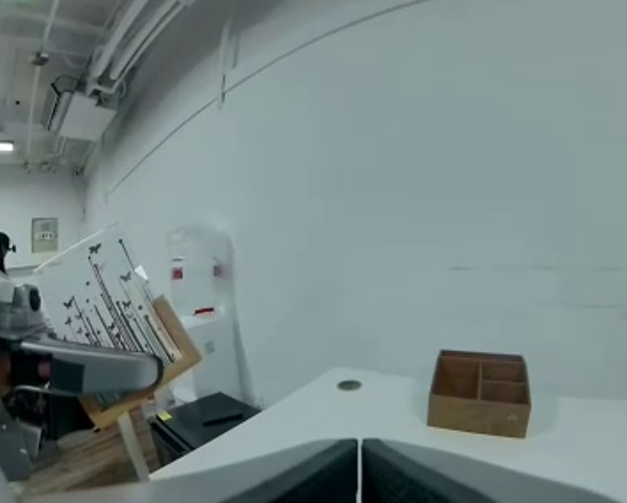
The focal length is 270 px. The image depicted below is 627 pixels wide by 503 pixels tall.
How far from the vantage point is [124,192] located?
2.61 metres

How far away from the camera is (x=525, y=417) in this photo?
0.31 m

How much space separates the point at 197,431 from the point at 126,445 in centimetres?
39.9

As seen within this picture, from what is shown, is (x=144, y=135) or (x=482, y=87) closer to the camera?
(x=482, y=87)

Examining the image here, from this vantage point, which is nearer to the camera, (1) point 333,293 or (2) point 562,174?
(2) point 562,174

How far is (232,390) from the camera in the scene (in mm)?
1313

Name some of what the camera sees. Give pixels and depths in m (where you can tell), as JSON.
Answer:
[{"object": "small dark disc", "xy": [346, 383], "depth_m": 0.647}, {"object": "wooden divided box", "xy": [477, 390]}]

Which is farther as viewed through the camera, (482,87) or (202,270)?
(202,270)

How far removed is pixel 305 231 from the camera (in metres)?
1.12

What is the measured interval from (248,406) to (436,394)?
894 mm

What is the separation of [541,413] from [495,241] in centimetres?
49.4

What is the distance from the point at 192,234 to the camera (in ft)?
4.35

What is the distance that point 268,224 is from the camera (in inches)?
49.24

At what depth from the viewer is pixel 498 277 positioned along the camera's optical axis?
2.217 ft

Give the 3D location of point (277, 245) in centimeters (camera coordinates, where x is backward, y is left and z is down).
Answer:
(-121.3, 16.2, -2.9)

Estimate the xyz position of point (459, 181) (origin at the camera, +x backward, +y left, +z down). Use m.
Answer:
(-0.765, -0.444, -0.233)

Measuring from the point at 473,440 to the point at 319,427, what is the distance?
0.975 ft

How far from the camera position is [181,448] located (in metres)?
0.73
